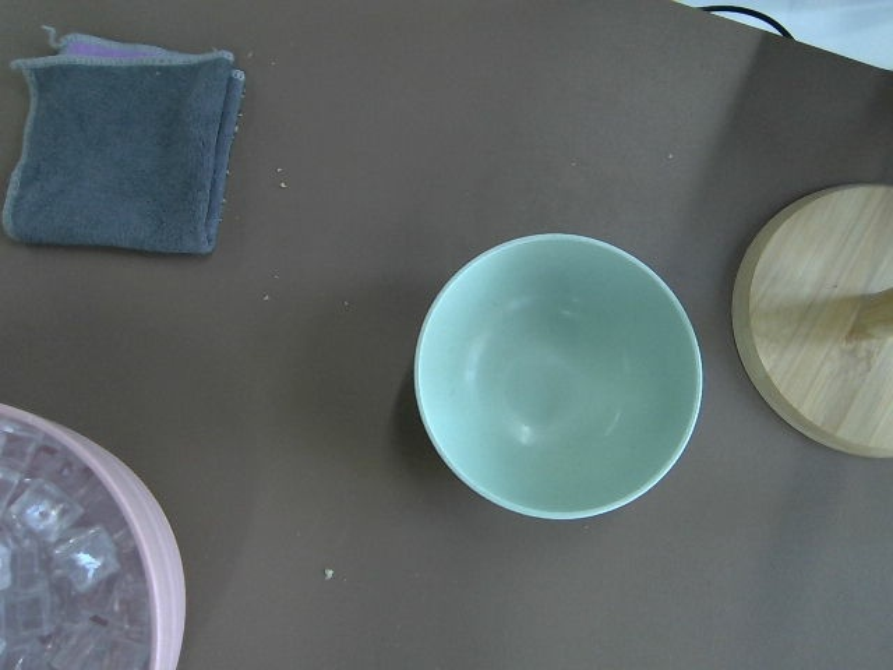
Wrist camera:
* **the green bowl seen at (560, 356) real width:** 13.3 centimetres
